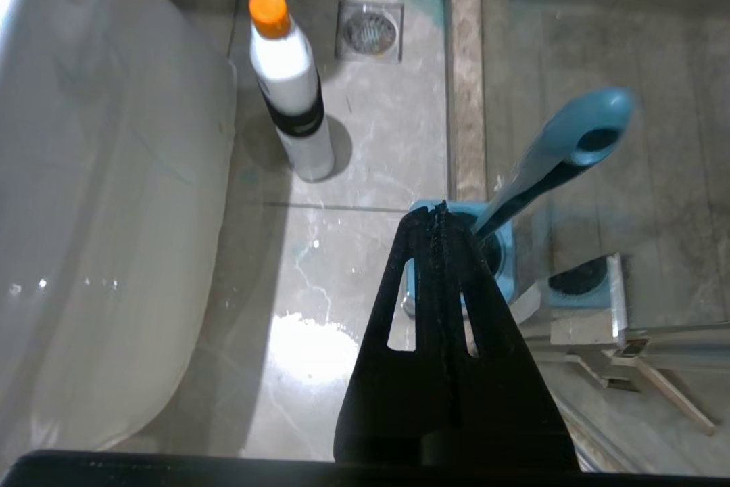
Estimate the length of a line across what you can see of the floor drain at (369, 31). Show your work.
Real span ≈ 10.0 cm
Opposite edges: (336, 30), (401, 33)
Span in the image = √((401 − 336)² + (33 − 30)²) = 65 px
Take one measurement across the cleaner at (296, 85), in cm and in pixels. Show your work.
Real span ≈ 5.6 cm
Opposite edges: (263, 96), (318, 78)
Span in the image = √((318 − 263)² + (96 − 78)²) = 58 px
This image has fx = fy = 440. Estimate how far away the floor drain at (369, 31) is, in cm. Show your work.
Distance from the camera = focal length × real span ÷ span in the image = 440 × 10.0 ÷ 65 = 67.7 cm
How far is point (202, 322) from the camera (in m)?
0.562
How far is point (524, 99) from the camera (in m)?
0.626
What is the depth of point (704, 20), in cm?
70.5
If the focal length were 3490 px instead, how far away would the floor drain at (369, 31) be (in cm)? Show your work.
Distance from the camera = focal length × real span ÷ span in the image = 3490 × 10.0 ÷ 65 = 536.9 cm
